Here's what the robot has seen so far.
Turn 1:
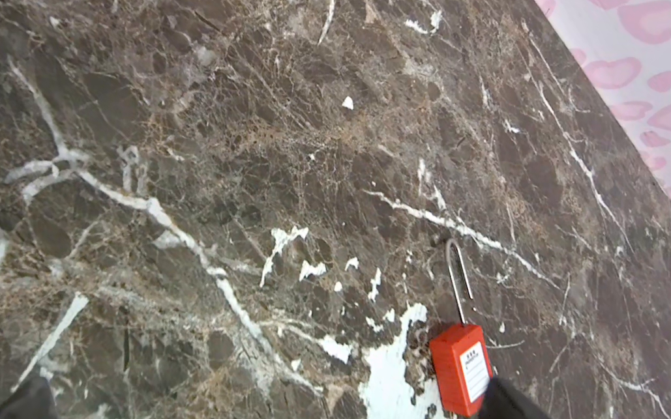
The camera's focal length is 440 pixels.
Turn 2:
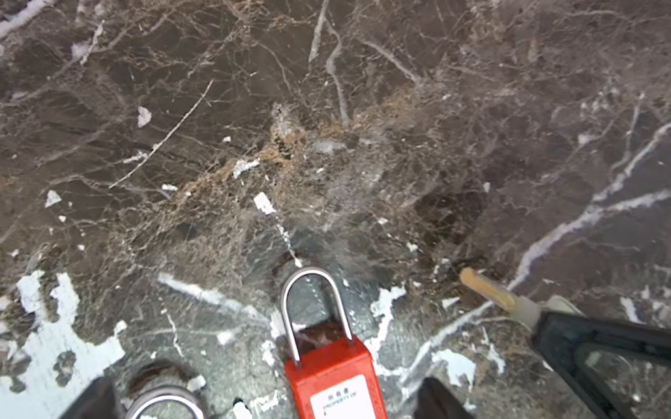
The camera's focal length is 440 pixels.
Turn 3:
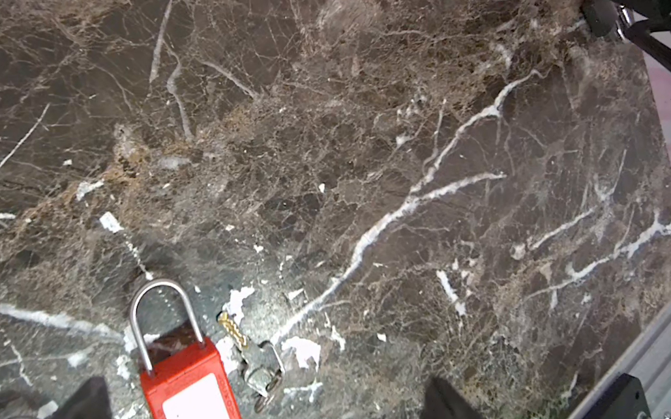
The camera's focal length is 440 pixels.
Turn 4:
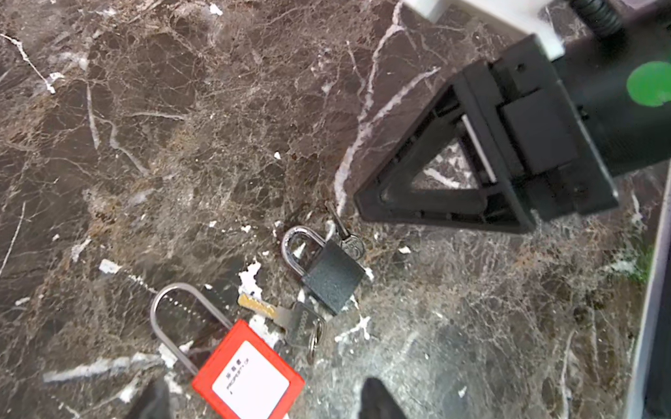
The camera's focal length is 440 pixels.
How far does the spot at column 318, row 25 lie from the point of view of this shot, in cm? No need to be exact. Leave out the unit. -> 34
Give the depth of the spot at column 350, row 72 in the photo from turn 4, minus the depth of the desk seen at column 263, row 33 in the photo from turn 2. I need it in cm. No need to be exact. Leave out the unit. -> 13
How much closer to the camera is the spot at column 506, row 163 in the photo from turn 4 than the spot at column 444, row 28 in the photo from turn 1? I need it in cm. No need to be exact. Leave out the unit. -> 21
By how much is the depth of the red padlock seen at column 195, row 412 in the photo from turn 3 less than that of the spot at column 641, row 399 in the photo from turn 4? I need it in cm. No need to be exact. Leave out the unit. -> 11
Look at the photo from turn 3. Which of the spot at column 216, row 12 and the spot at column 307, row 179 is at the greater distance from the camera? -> spot at column 307, row 179
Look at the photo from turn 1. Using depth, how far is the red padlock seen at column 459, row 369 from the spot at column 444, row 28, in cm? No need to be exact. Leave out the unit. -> 26
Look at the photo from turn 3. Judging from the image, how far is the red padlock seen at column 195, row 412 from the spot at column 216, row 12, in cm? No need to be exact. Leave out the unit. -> 19
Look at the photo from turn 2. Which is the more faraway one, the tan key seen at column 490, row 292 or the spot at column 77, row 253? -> tan key seen at column 490, row 292
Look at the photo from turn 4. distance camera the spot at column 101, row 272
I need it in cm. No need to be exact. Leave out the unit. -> 23
